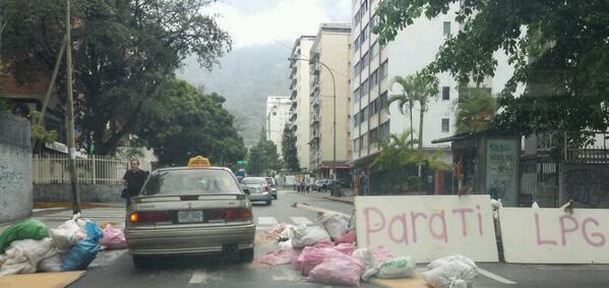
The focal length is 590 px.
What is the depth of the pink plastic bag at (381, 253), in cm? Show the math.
Opposite edges: (374, 259), (391, 253)
Real span ≈ 27.0 cm
Span in pixels = sqrt((391 - 374)^2 + (259 - 253)^2) = 18 px
Depth = focal length * real span / span in pixels = 590 * 27.0 / 18 = 885.0 cm
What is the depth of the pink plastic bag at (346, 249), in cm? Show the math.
Opposite edges: (334, 246), (354, 250)
Real span ≈ 30.8 cm
Span in pixels = sqrt((354 - 334)^2 + (250 - 246)^2) = 20 px
Depth = focal length * real span / span in pixels = 590 * 30.8 / 20 = 908.6 cm
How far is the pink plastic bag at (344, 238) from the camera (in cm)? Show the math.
Opposite edges: (334, 241), (355, 240)
Real span ≈ 33.4 cm
Span in pixels = sqrt((355 - 334)^2 + (241 - 240)^2) = 21 px
Depth = focal length * real span / span in pixels = 590 * 33.4 / 21 = 938.4 cm
